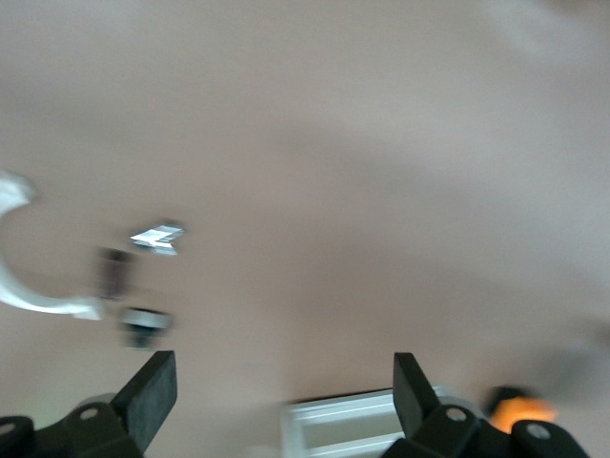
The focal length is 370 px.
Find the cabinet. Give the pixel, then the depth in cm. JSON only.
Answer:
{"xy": [362, 425], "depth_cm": 66.3}

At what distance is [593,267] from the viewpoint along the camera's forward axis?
635mm

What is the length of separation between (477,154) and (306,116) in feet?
0.809

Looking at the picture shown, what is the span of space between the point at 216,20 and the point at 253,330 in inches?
16.37

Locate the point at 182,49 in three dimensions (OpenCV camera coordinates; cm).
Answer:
(-13.8, -20.2, 40.3)

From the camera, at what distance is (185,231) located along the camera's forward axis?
1.590 feet

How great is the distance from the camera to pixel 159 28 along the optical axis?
0.392 m

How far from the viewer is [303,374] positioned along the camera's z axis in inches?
24.41

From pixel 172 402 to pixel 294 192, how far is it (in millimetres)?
362

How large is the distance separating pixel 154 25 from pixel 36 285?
1.179 ft

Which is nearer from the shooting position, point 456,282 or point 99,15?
point 99,15

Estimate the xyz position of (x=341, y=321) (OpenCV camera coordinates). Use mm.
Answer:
(54, 140, 589)

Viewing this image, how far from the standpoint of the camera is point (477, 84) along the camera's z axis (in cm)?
47.3

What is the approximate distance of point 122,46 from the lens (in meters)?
0.392

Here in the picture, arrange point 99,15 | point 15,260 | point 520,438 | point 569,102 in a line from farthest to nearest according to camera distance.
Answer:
point 569,102, point 15,260, point 99,15, point 520,438

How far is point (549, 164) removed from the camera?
0.537 m

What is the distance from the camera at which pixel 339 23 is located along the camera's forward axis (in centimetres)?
41.9

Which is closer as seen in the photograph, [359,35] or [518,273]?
[359,35]
